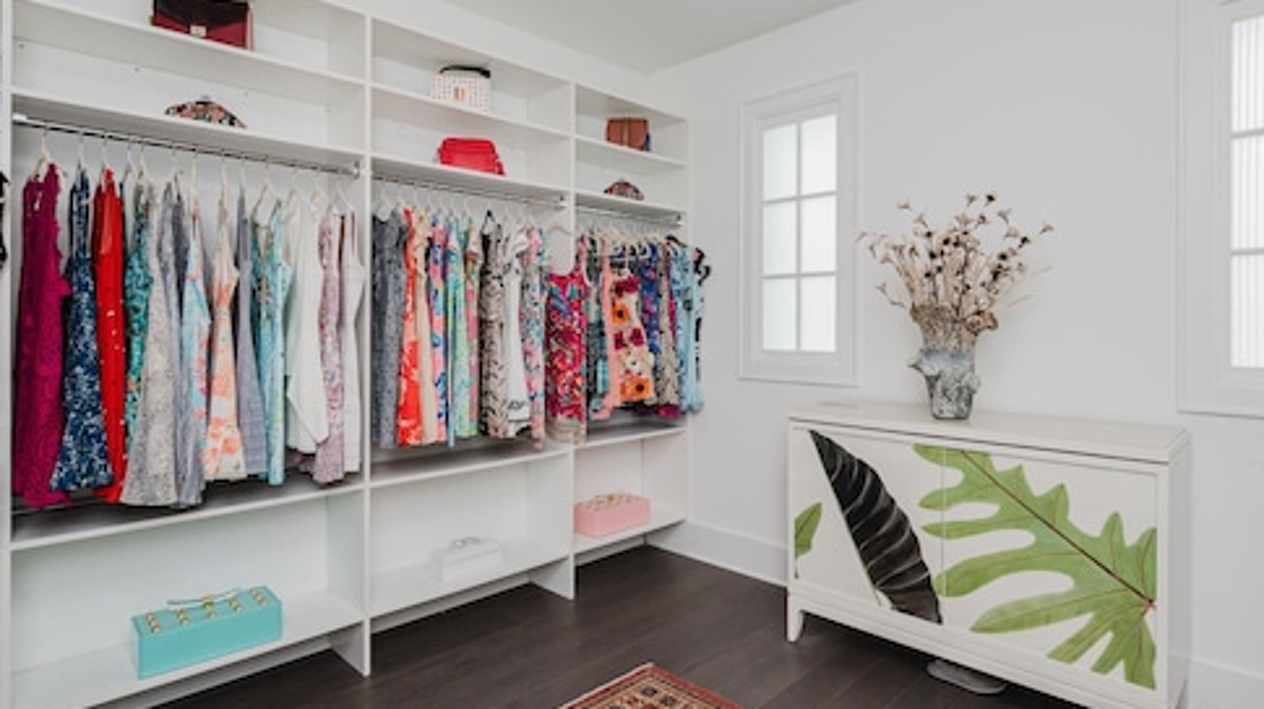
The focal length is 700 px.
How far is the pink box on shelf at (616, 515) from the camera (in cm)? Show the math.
Edge pixels: (573, 521), (650, 505)
Real size ≈ 38.7 cm
Size in pixels = √((650 − 573)² + (521 − 505)²) = 79 px
Distance = focal length × real size / size in pixels = 700 × 38.7 / 79 = 342.9 cm
